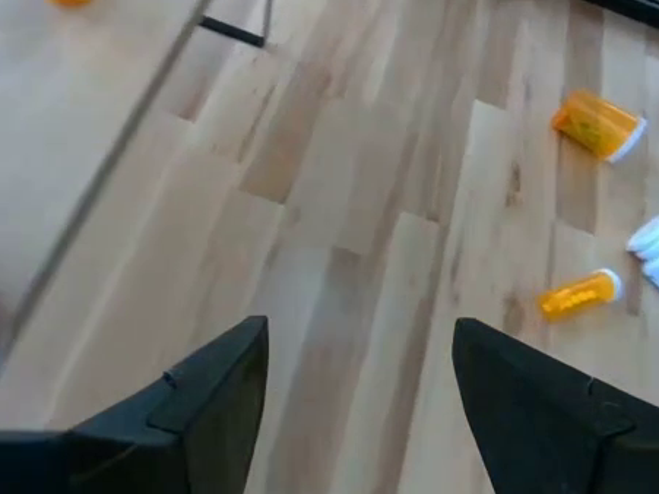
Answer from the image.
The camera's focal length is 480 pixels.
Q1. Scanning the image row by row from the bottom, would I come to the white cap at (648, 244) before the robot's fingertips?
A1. no

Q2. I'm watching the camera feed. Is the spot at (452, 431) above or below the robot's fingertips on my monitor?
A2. below

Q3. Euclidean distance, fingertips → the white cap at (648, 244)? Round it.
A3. about 39cm

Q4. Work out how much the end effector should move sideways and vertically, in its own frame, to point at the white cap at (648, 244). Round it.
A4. 26cm right and 7cm down

